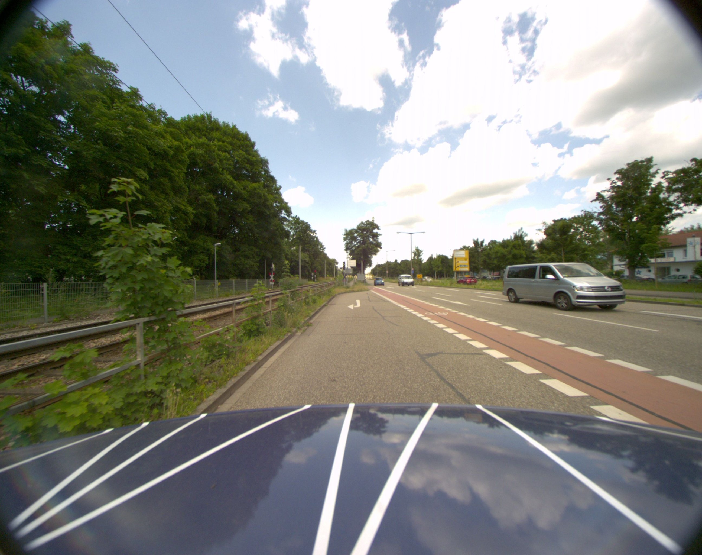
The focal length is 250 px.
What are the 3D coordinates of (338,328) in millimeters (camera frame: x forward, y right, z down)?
(8265, -467, 1602)

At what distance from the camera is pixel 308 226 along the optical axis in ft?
236

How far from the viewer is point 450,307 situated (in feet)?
40.7

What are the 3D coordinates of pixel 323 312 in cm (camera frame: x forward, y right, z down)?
(1212, -143, 157)

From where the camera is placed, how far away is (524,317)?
30.4 feet

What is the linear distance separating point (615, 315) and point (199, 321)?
13.1m

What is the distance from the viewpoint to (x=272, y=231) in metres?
34.3

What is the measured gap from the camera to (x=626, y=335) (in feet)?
20.7

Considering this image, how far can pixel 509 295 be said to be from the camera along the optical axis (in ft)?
42.2

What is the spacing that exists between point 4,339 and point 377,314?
38.2ft

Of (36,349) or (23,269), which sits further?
(23,269)

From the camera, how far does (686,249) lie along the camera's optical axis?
38.1 m

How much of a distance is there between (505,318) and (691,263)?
1860 inches

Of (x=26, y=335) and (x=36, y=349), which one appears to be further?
(x=26, y=335)

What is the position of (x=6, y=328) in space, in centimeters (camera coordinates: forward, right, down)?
(736, -1032, 143)

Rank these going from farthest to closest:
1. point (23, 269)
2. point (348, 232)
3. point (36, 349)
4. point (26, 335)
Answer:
1. point (348, 232)
2. point (23, 269)
3. point (26, 335)
4. point (36, 349)

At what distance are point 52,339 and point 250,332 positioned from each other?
561 cm

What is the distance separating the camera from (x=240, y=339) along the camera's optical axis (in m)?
5.29

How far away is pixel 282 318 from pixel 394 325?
364 cm

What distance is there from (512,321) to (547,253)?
2962cm

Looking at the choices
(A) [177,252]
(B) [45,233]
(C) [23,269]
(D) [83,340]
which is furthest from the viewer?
(A) [177,252]

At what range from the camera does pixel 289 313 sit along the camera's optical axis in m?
7.49

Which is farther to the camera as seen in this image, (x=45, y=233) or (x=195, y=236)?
(x=195, y=236)
